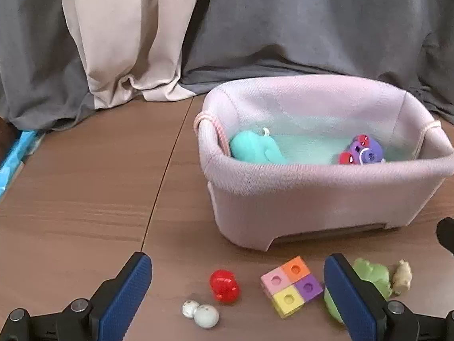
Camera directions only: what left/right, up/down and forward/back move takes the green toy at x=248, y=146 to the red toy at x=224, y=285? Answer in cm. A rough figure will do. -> 2 to the left / 11 down / 4 back
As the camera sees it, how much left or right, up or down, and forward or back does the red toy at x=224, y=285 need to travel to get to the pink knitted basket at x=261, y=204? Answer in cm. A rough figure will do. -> 3 to the right / 7 up / 2 back
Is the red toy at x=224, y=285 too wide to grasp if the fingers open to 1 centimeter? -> Yes
